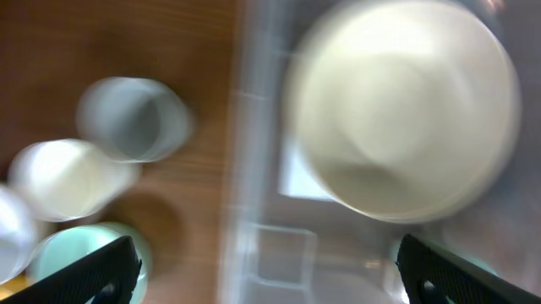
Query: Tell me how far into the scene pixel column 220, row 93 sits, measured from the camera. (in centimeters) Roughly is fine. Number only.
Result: 32
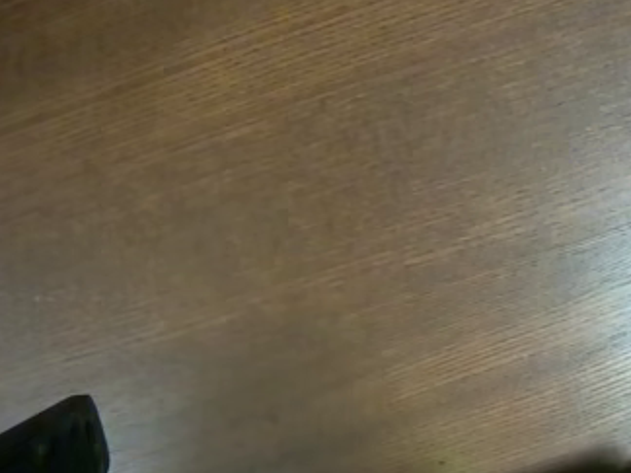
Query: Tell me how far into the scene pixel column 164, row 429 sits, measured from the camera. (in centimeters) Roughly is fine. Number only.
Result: 31
